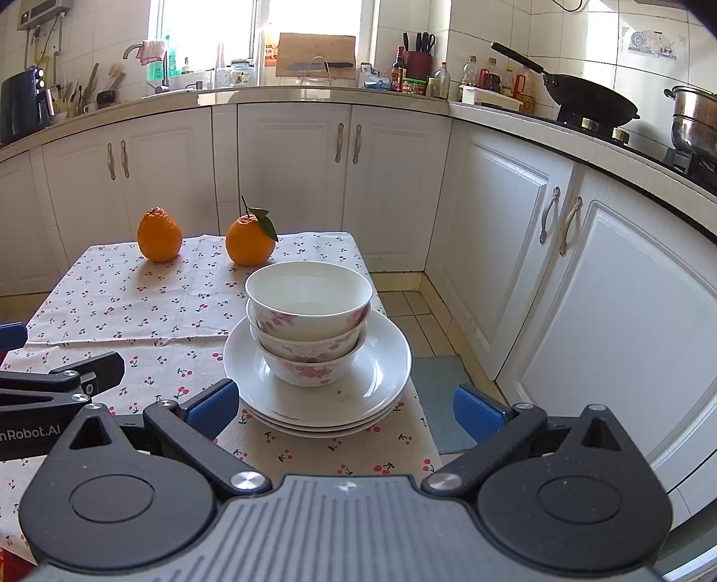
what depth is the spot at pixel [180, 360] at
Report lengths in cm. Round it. 35 cm
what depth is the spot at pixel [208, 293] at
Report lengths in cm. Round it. 46 cm
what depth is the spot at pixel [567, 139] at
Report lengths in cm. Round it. 51 cm
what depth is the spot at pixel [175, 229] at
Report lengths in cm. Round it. 50 cm
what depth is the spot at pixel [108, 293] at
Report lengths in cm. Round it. 43 cm
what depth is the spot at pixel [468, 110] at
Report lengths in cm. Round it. 86 cm
